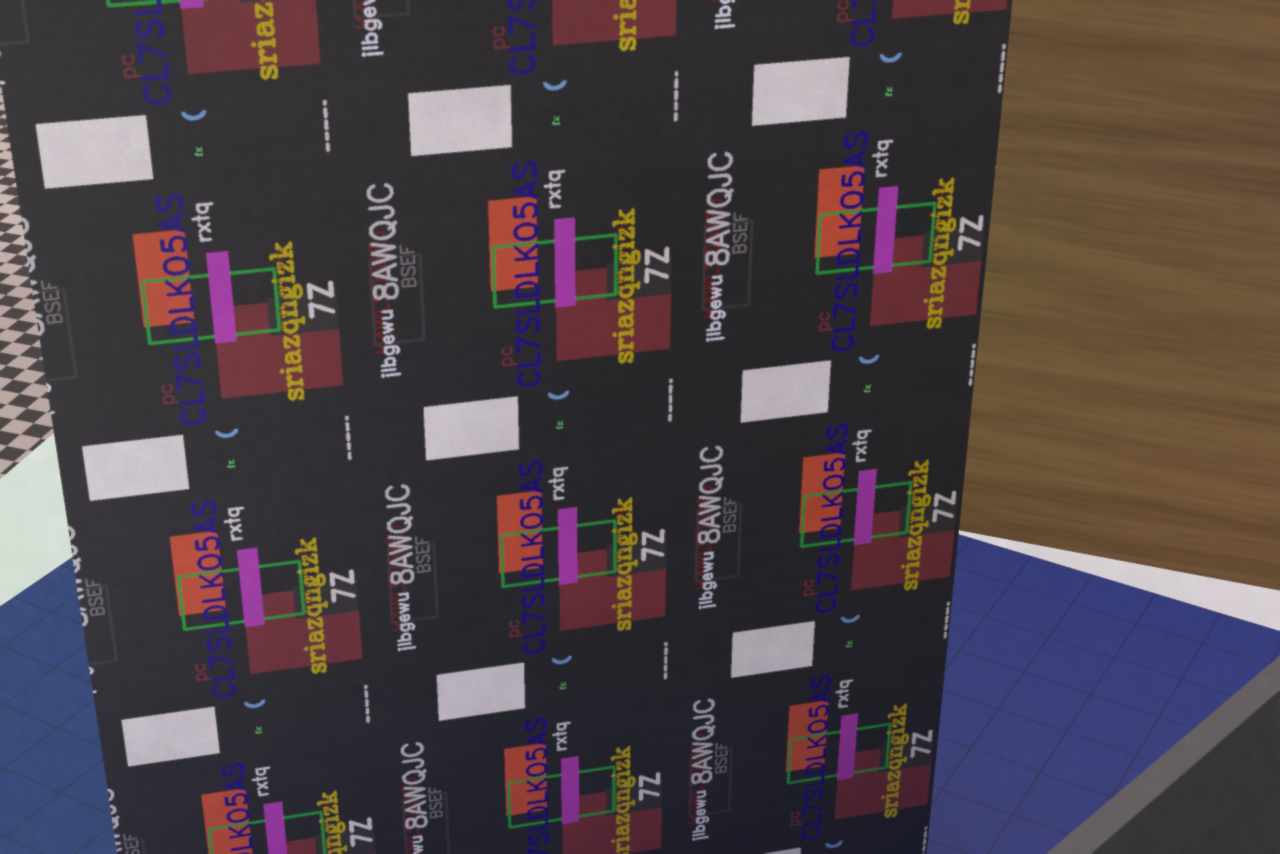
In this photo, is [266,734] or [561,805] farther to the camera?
[561,805]

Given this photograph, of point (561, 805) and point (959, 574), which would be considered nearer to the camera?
point (561, 805)

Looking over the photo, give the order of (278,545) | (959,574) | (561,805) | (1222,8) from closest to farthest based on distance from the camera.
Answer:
(278,545) → (561,805) → (959,574) → (1222,8)

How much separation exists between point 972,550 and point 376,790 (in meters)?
0.283

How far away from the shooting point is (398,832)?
1.642 ft

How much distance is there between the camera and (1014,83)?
0.916 meters

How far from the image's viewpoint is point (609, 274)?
0.441 meters

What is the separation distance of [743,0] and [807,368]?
0.087 metres

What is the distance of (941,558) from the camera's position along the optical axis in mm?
500

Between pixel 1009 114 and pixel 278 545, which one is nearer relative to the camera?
pixel 278 545

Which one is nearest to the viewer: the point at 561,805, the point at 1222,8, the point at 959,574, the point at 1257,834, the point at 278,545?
the point at 1257,834

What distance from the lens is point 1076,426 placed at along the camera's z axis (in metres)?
0.985

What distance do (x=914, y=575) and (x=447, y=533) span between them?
11.4cm

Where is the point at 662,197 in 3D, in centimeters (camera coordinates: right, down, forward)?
(0.5, -4.7, 43.5)

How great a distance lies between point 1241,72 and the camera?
88.1 centimetres

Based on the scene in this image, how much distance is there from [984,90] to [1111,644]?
0.276m

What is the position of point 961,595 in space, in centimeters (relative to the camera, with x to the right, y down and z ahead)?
(10.5, 5.5, 69.0)

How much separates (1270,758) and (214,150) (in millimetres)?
226

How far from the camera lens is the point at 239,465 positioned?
0.441 meters

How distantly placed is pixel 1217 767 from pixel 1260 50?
58.0cm

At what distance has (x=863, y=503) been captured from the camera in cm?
48.6

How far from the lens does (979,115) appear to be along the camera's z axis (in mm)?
444

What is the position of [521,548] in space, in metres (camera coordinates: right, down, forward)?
(-0.026, 0.027, 0.469)
